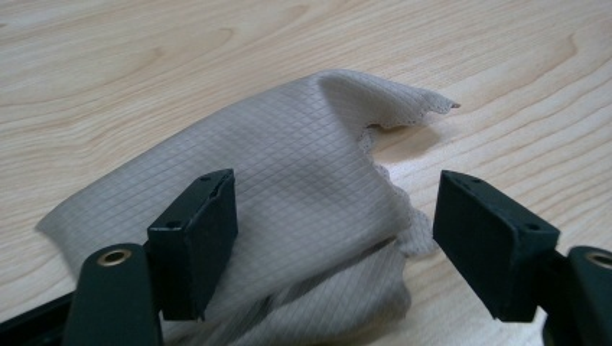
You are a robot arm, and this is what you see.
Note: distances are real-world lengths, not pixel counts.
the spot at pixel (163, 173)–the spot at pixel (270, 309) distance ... 2.4 inches
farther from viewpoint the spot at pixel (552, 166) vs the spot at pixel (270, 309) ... The spot at pixel (552, 166)
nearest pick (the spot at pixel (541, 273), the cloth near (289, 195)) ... The spot at pixel (541, 273)
